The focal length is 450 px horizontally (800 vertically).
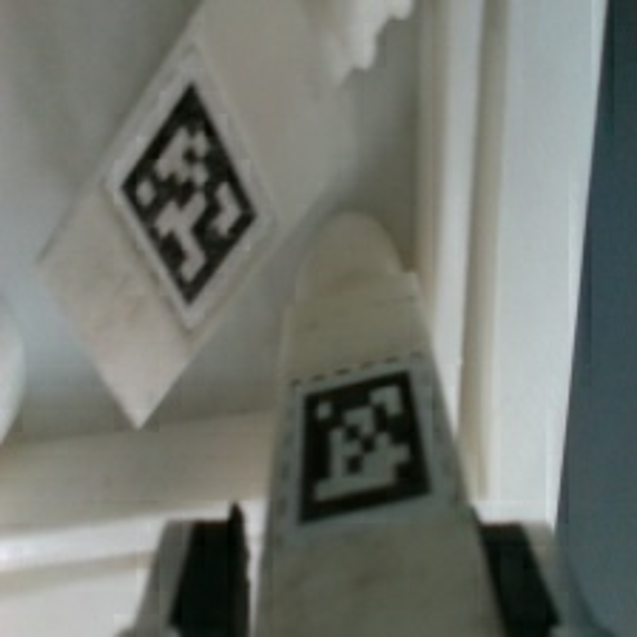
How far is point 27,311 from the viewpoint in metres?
0.14

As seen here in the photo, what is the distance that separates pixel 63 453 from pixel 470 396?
125mm

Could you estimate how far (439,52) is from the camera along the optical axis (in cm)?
11.6

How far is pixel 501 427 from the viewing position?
4.74 inches

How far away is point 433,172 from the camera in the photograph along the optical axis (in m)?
0.12

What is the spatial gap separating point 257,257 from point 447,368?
5.7cm

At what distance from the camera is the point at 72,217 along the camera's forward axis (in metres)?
0.10

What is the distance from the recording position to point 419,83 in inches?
4.90

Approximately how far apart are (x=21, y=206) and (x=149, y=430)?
0.05 metres

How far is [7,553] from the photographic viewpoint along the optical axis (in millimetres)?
130

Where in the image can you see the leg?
(362, 399)

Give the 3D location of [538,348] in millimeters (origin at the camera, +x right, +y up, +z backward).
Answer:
(55, -5, -115)

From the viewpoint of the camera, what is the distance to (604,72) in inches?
4.97

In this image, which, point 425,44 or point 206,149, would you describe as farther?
point 425,44

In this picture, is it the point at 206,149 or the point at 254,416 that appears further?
the point at 254,416

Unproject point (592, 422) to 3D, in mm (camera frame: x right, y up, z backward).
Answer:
(92, -21, -154)

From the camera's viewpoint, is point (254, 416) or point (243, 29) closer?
point (243, 29)

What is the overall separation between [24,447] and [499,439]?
0.479ft
